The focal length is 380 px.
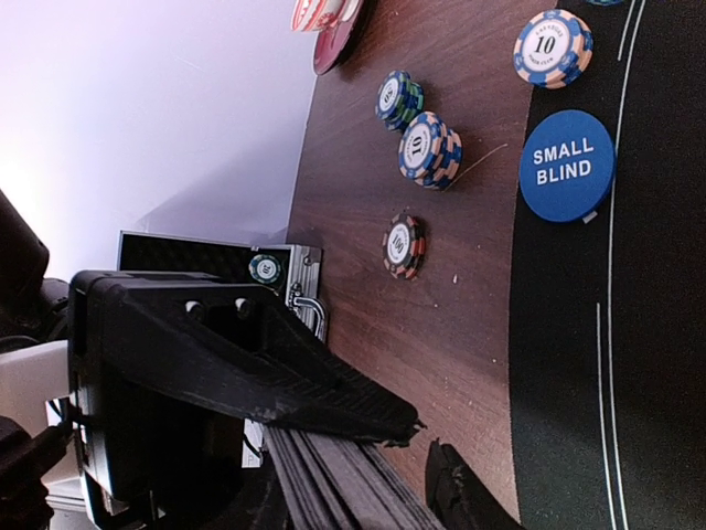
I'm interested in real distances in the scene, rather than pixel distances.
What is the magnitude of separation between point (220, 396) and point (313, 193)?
0.379 m

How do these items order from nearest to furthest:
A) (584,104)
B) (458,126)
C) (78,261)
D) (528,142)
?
(584,104) < (528,142) < (458,126) < (78,261)

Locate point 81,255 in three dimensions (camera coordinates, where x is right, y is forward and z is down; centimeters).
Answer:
(-41.6, 45.6, -1.0)

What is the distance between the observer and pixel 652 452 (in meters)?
0.087

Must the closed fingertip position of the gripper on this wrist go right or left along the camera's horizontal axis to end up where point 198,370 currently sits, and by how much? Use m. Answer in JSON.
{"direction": "left", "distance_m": 0.038}

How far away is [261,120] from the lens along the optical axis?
0.542 m

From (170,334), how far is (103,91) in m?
0.560

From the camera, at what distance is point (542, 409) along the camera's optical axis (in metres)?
0.134

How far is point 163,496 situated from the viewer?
10.3cm

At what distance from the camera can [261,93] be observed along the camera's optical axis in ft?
1.754

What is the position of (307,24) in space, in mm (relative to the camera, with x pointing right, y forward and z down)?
(-59, 368, -272)

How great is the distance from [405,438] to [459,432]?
0.120 meters

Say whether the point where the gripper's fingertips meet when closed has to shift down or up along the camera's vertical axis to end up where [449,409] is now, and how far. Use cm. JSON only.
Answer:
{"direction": "down", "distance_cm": 2.5}

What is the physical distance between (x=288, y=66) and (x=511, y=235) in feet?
1.699

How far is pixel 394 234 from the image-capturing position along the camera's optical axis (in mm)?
251

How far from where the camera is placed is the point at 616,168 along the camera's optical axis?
11.5 cm

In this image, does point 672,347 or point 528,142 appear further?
point 528,142

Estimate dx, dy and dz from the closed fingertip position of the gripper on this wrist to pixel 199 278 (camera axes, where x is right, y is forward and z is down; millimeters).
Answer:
(-59, 35, -49)

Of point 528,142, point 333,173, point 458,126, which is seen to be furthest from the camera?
point 333,173

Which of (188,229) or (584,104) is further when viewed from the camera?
(188,229)

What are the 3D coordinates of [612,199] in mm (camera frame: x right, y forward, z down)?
(95, 117, -24)

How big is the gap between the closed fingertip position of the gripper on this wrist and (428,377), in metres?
0.125

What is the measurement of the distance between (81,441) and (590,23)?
257 millimetres

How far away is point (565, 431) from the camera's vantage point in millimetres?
122

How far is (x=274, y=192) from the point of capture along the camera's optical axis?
57.1 cm

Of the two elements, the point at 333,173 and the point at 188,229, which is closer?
the point at 333,173

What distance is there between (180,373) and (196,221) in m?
0.503
